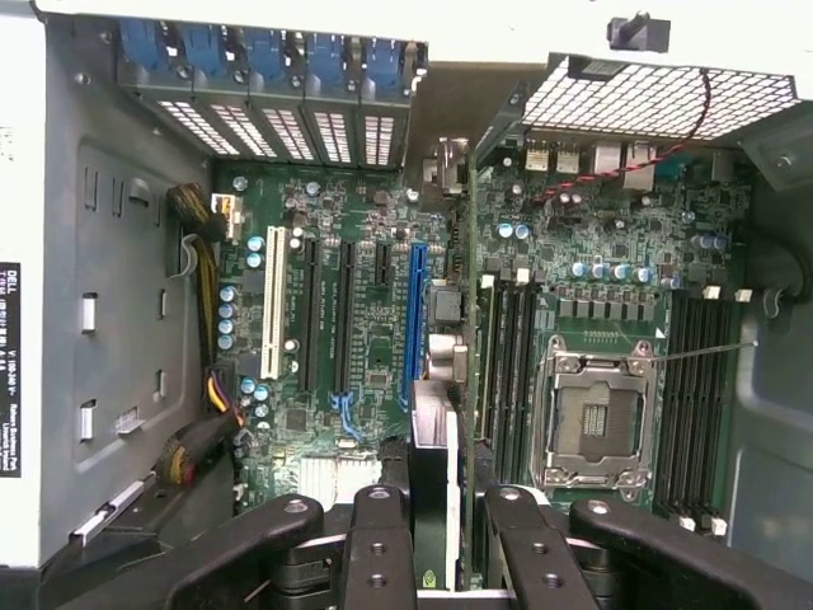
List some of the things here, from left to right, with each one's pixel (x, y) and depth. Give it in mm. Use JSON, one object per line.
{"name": "black cable bundle", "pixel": [183, 453], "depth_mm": 225}
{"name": "black cable bundle", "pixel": [187, 202], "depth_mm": 220}
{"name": "green motherboard", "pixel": [320, 341], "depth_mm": 294}
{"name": "blue cable", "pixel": [341, 403], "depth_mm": 290}
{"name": "black cable bundle", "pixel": [799, 254], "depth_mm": 274}

